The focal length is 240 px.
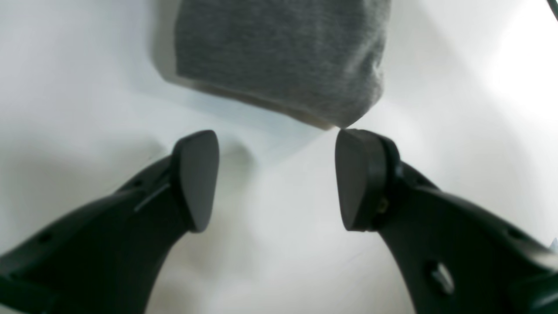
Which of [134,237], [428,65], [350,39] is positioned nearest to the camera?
[134,237]

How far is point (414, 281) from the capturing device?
0.074 m

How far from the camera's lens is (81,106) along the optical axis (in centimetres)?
16.9

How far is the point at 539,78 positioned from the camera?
0.799ft

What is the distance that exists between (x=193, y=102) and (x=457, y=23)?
0.268 meters

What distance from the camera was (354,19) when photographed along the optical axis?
5.58 inches

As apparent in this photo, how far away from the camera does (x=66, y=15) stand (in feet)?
0.581

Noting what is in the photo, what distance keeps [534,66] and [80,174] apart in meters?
0.427

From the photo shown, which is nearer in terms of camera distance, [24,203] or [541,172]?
[24,203]

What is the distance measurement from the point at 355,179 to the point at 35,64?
0.237m

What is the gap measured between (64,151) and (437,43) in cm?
33.1

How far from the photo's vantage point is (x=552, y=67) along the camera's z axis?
0.248 metres

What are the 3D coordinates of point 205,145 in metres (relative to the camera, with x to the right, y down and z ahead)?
(-0.033, -0.006, 0.099)

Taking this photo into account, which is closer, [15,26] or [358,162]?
[358,162]

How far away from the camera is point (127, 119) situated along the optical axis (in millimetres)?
173

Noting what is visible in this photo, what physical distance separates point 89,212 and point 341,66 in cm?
14.2

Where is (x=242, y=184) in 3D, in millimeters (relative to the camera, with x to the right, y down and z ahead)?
(-32, 19, 184)

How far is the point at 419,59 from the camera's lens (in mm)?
228

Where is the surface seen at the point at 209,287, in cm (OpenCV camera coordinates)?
(-5.2, 9.1, 16.8)

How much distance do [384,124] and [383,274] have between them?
0.421ft

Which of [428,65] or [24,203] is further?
[428,65]

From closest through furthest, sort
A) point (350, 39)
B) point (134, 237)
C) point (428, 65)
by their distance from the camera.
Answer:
point (134, 237), point (350, 39), point (428, 65)

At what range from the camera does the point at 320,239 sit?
18.7 centimetres
